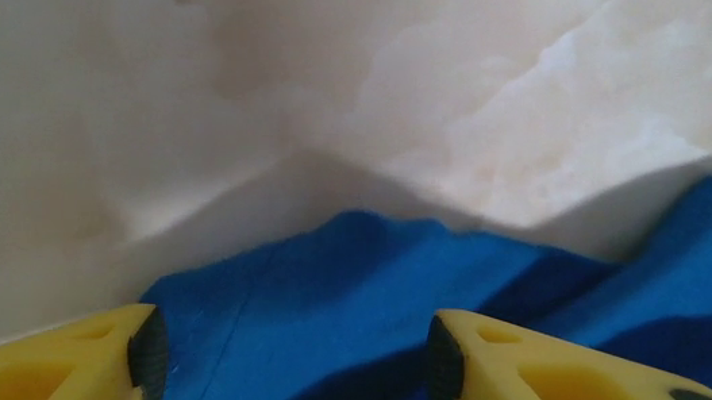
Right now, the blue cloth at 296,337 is 14 mm from the gripper tips.
